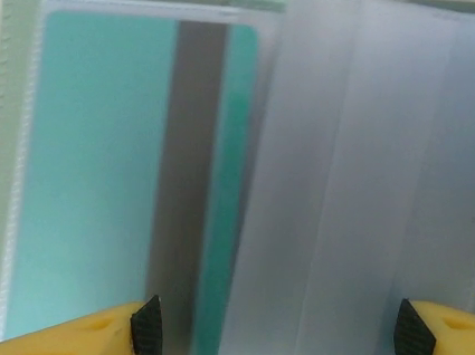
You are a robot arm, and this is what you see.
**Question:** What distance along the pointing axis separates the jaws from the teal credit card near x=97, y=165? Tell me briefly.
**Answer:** About 2.8 cm.

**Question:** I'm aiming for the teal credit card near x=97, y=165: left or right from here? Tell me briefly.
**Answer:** Left, that's it.

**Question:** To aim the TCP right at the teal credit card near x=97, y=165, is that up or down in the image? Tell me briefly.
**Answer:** In the picture, up.

